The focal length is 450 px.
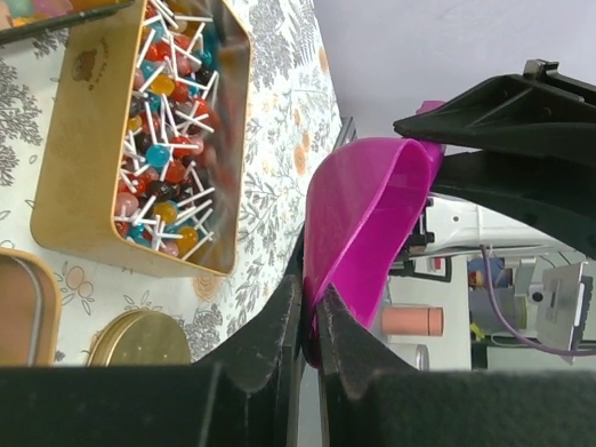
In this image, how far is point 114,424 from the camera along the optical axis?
0.03 m

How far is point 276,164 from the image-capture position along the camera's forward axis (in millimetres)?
511

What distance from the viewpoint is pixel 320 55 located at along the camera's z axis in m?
0.69

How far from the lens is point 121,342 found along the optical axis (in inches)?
10.18

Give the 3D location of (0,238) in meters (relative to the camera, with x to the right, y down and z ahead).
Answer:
(-0.137, 0.007, 0.208)

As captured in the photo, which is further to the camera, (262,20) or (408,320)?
(408,320)

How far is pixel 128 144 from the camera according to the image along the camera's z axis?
10.53 inches

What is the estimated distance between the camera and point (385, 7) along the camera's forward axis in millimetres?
698

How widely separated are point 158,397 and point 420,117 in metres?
0.24

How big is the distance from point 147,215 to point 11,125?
8.8cm

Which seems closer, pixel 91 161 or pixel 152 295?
pixel 91 161

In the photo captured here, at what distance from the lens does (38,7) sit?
0.22m

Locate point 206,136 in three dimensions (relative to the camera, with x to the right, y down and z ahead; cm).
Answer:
(-6.8, -6.4, 33.6)

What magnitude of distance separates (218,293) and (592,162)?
28.2 centimetres

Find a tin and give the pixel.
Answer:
(71,183)

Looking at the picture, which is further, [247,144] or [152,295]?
[247,144]

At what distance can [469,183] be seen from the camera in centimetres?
24.3
